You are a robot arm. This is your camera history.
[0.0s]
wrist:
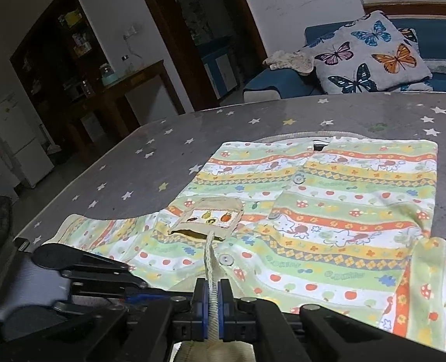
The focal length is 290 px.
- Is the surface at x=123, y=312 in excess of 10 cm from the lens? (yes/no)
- No.
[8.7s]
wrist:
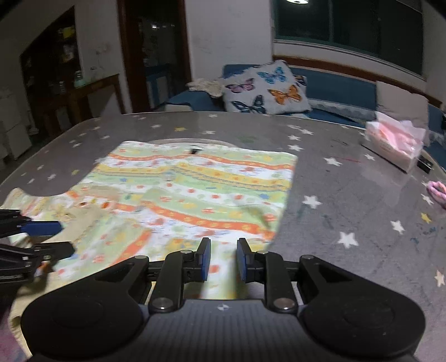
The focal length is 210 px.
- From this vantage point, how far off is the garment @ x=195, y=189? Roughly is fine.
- Approximately 27 cm.
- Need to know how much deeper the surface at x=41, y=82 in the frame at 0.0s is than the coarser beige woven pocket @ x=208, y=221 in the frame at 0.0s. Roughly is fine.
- Approximately 324 cm.
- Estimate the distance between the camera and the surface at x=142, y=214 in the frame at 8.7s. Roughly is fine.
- Approximately 23 cm.
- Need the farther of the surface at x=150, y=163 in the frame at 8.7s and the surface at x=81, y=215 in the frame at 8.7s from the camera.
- The surface at x=150, y=163 in the frame at 8.7s.
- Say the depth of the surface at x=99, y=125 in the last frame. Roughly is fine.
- Approximately 57 cm.
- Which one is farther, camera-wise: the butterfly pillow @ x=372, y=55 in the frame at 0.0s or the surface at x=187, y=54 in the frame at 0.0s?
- The surface at x=187, y=54 in the frame at 0.0s.
